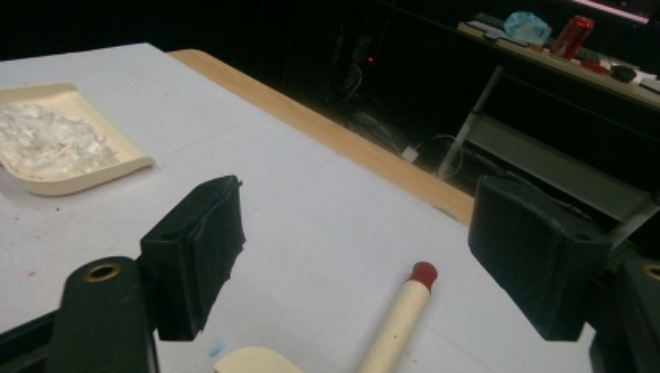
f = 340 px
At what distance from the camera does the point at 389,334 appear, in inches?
9.3in
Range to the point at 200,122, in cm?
42.1cm
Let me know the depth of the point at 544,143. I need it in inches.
55.4in
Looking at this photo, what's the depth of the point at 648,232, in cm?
128.2cm
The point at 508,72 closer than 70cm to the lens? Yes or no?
No
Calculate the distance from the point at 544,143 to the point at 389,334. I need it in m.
1.478m
